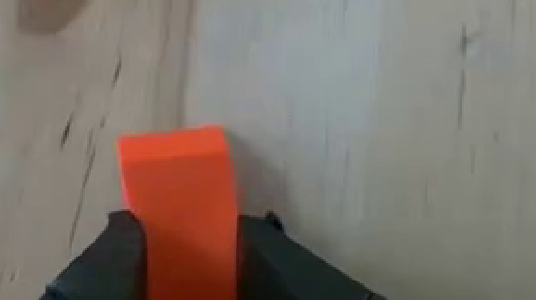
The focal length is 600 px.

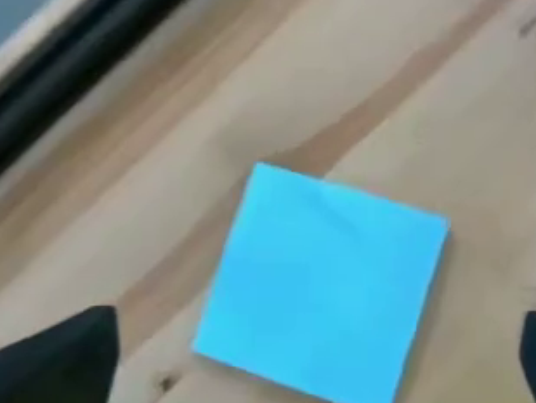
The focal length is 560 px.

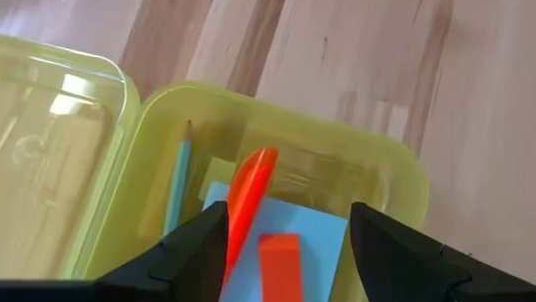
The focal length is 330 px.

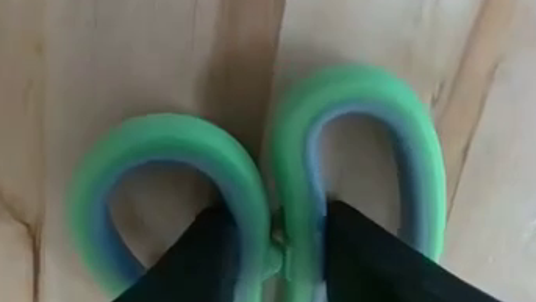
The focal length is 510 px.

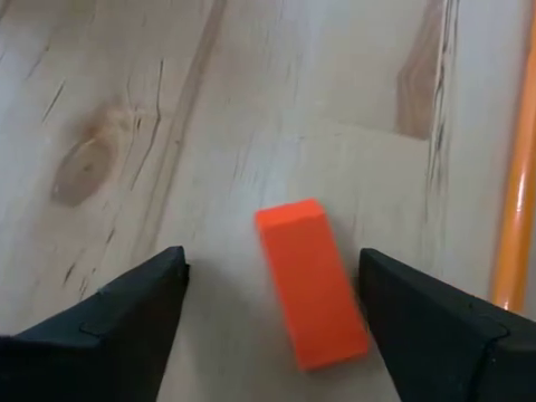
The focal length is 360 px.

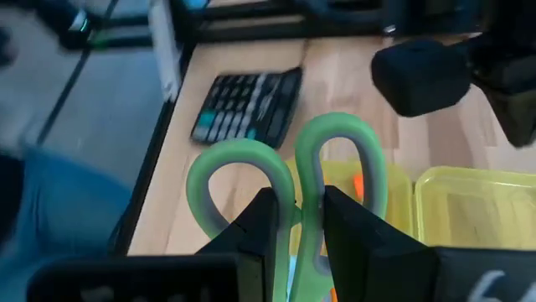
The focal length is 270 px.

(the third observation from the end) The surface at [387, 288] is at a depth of 70 millimeters.
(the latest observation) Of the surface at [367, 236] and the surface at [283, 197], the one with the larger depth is the surface at [283, 197].
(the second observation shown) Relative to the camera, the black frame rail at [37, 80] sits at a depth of 234 millimeters.
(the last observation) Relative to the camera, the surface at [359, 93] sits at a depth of 347 millimeters.
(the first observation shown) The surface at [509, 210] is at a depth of 125 millimeters.
